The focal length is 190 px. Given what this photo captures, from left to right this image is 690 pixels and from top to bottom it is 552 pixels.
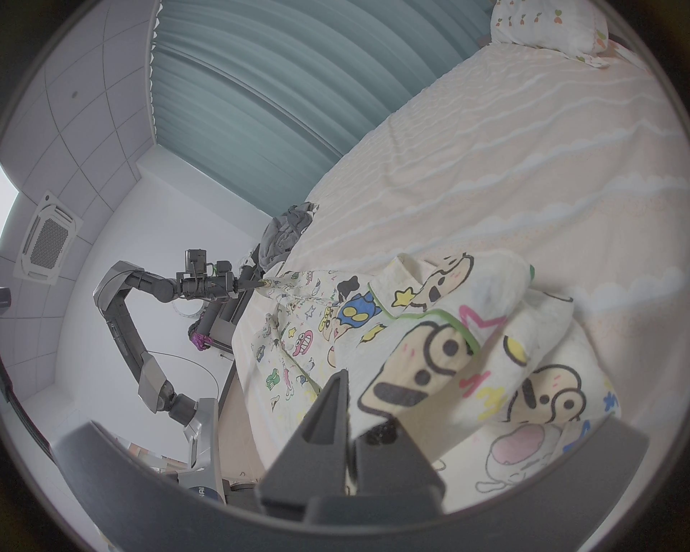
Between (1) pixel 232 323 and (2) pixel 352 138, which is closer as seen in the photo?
(2) pixel 352 138

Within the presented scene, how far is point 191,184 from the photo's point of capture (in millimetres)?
1998

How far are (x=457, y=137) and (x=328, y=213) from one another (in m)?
0.462

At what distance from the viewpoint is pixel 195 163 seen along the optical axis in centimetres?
192.7

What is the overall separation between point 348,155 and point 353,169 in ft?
1.487

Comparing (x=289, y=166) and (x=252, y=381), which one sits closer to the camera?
(x=252, y=381)

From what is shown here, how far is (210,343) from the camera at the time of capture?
201.4 centimetres

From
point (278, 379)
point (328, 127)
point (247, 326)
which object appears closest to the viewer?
point (278, 379)

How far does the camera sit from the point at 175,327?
196.7 cm

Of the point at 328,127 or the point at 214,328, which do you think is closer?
the point at 328,127

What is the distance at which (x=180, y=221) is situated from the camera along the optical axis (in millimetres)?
1975

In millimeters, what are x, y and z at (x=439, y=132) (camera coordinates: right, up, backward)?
(190, 287, -289)

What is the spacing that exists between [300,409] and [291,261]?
0.551 meters

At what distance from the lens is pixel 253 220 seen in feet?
8.254

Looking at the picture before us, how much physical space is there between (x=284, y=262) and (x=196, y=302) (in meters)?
2.344

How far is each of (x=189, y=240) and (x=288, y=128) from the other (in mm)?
1972

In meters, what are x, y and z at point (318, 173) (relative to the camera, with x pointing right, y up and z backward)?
(-0.258, 1.011, -1.686)

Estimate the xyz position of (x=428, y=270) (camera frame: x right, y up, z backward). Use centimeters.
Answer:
(7.4, 0.5, -15.4)

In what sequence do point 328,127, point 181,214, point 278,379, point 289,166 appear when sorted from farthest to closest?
point 181,214, point 289,166, point 328,127, point 278,379

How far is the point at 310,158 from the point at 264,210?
132.5 centimetres

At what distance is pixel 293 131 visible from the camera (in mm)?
1321

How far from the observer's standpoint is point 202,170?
2035 mm

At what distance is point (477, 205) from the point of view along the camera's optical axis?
157 millimetres
